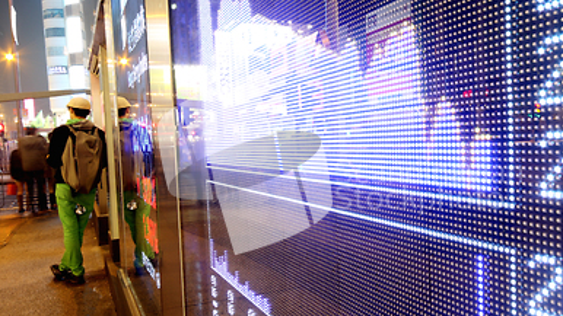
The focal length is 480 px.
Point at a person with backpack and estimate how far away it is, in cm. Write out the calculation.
Location: (76, 182)
Edges: (70, 283), (80, 98)
Size in pixels = sqrt((80 - 70)^2 + (283 - 98)^2) = 185 px
Real size: about 171.7 cm
Depth = focal length * real size / size in pixels = 480 * 171.7 / 185 = 445.5 cm
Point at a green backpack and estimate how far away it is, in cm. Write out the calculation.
Location: (82, 158)
Edges: (80, 192), (86, 120)
Size in pixels = sqrt((86 - 80)^2 + (192 - 120)^2) = 72 px
Real size: about 67.2 cm
Depth = focal length * real size / size in pixels = 480 * 67.2 / 72 = 448.0 cm
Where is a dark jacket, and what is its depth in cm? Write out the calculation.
Location: (60, 146)
Edges: (50, 152), (107, 149)
Size in pixels = sqrt((107 - 50)^2 + (152 - 149)^2) = 57 px
Real size: about 51.7 cm
Depth = focal length * real size / size in pixels = 480 * 51.7 / 57 = 435.4 cm
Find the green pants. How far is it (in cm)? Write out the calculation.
Location: (73, 224)
Edges: (66, 184), (73, 274)
Size in pixels = sqrt((73 - 66)^2 + (274 - 184)^2) = 90 px
Real size: about 85.0 cm
Depth = focal length * real size / size in pixels = 480 * 85.0 / 90 = 453.3 cm
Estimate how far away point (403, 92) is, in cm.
162.1
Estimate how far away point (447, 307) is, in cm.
154.3
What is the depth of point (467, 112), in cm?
148.5
